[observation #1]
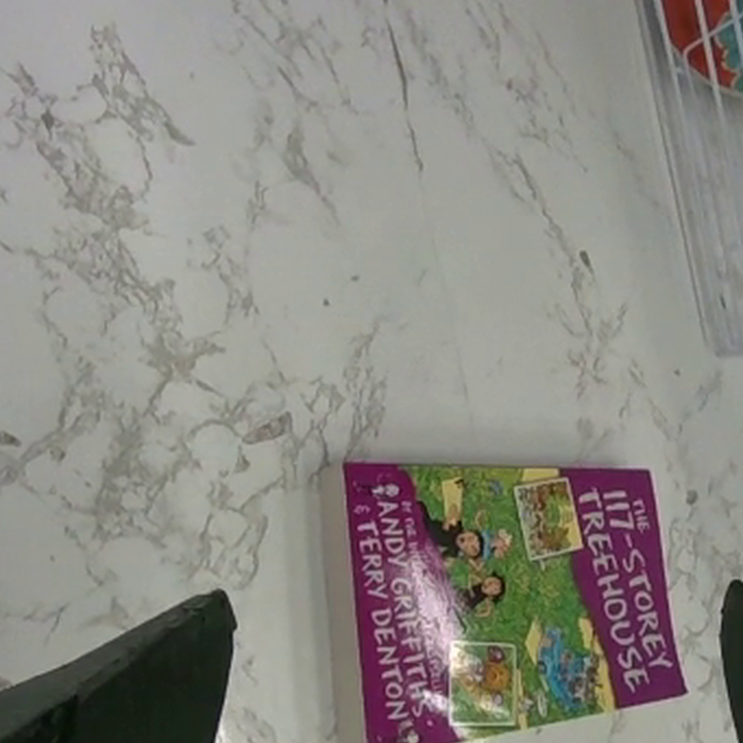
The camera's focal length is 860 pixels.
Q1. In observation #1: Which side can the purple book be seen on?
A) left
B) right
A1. B

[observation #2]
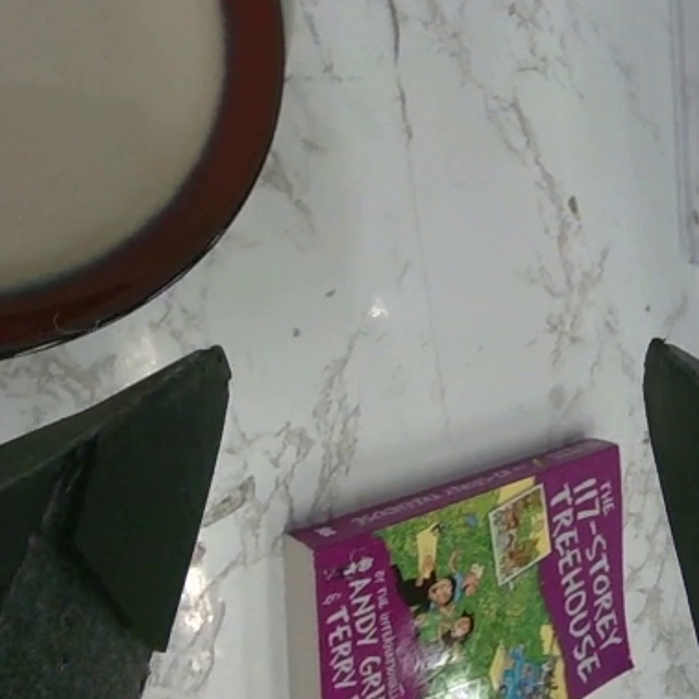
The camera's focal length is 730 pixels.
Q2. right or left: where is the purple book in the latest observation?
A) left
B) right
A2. B

